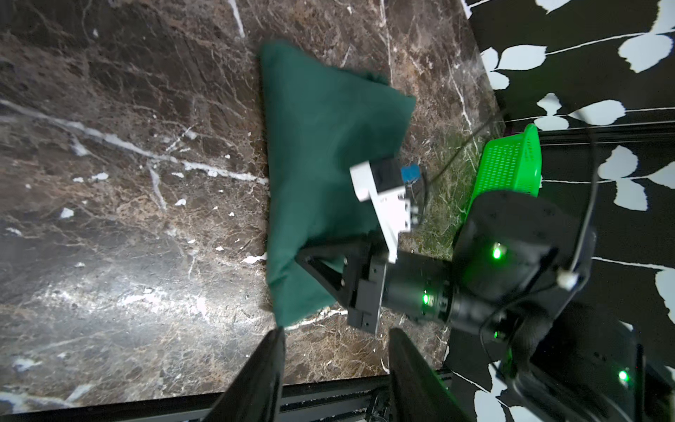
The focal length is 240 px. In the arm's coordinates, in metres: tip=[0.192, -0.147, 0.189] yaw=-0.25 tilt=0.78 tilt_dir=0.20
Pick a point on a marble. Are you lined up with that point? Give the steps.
Marble: pixel (137, 304)
Where the gripper would land if it went straight down: (210, 238)
Gap right in the image ≈ -0.058 m
Gap up in the image ≈ -0.042 m
Image right, in the arm's axes = (cos(yaw), sin(yaw)) = (cos(-0.25), sin(-0.25)) = (0.969, -0.247)
Image up, in the arm's axes = (-sin(yaw), cos(yaw)) = (0.247, 0.969)
Move = gap right × image right + gap up × image up = -0.058 × (0.969, -0.247) + (-0.042) × (0.247, 0.969) = (-0.067, -0.026) m
New position = tip + move = (0.192, -0.147) + (-0.067, -0.026) = (0.125, -0.173) m
Length of the move = √((-0.067)² + (-0.026)²) = 0.072 m
Lined up (within 0.02 m)? 0.072 ≥ 0.02, so no
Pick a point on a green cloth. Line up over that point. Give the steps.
Green cloth: pixel (336, 117)
Where the gripper would land if it went straight down: (210, 238)
Gap right in the image ≈ 0.140 m
Gap up in the image ≈ 0.116 m
Image right, in the arm's axes = (cos(yaw), sin(yaw)) = (cos(-0.25), sin(-0.25)) = (0.969, -0.247)
Image up, in the arm's axes = (-sin(yaw), cos(yaw)) = (0.247, 0.969)
Move = gap right × image right + gap up × image up = 0.140 × (0.969, -0.247) + 0.116 × (0.247, 0.969) = (0.164, 0.078) m
New position = tip + move = (0.192, -0.147) + (0.164, 0.078) = (0.356, -0.069) m
Length of the move = √(0.164² + 0.078²) = 0.182 m
Lined up before moving (within 0.02 m)? 0.182 ≥ 0.02, so no
